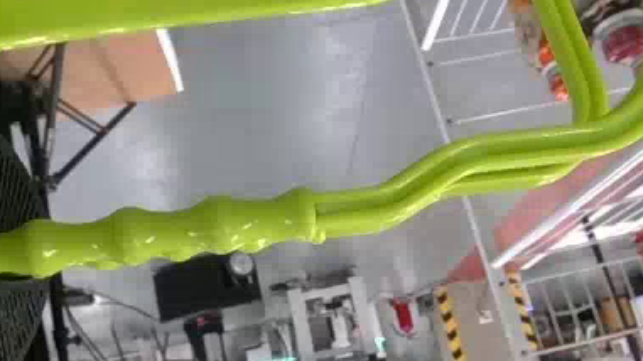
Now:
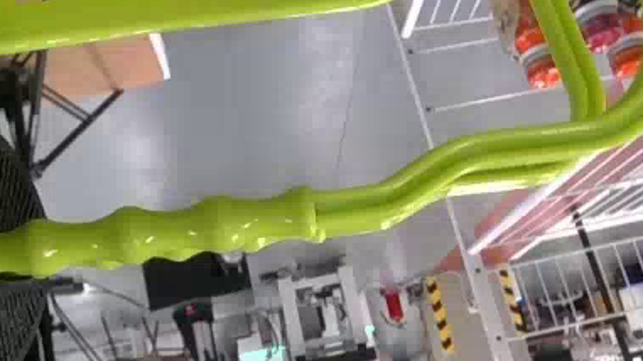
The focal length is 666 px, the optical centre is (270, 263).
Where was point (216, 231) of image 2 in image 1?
moved
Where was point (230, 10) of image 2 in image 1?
moved
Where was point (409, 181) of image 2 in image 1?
moved
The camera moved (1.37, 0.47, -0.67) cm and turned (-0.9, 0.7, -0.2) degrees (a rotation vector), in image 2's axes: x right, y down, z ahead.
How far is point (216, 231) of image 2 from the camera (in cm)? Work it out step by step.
Same point in image 1: it moved, so can't triangulate
Depth by eye: about 15.7 cm
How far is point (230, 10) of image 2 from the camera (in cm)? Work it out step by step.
Same point in image 1: it moved, so can't triangulate
Depth by eye: about 33.8 cm
